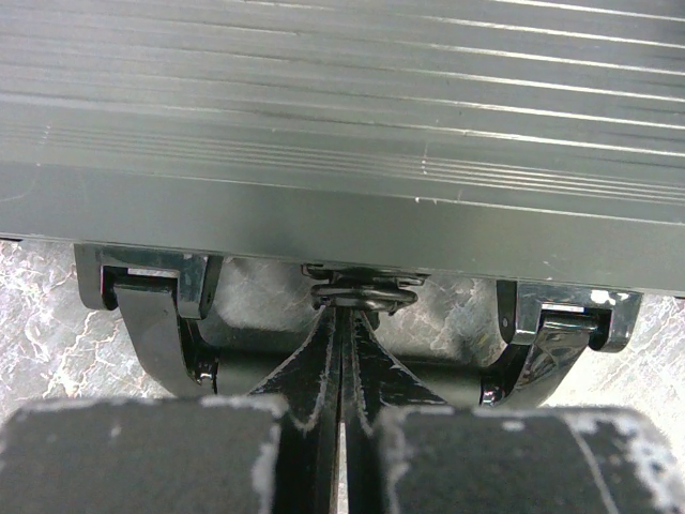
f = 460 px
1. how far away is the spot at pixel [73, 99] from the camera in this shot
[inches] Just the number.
3.0
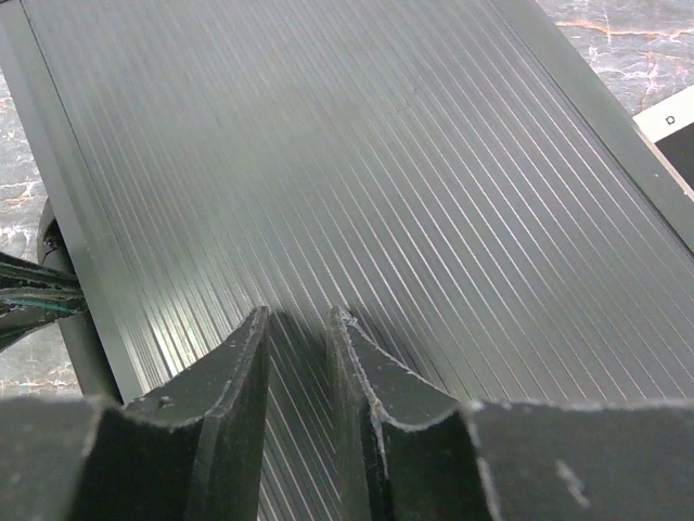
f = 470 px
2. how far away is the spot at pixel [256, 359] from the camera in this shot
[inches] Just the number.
4.1
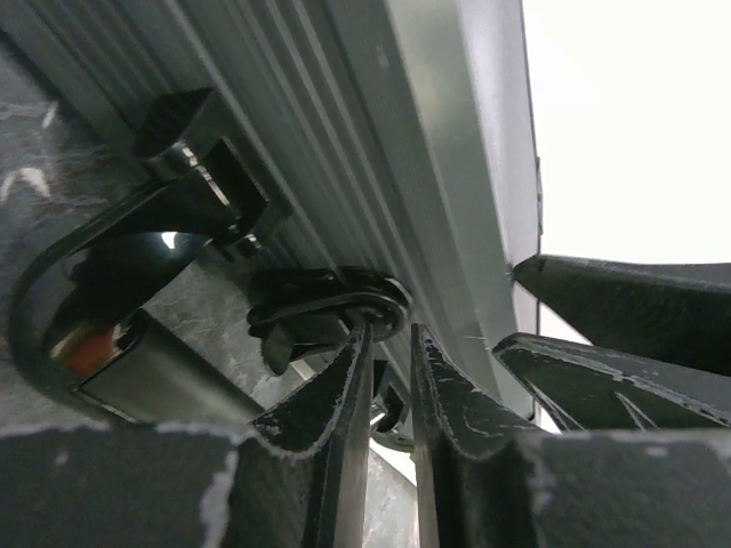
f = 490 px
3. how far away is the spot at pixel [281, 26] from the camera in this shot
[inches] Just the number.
3.5
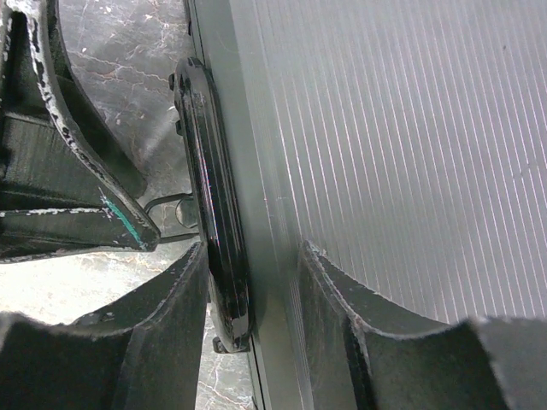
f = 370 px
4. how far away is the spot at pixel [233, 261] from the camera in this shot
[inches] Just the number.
5.9
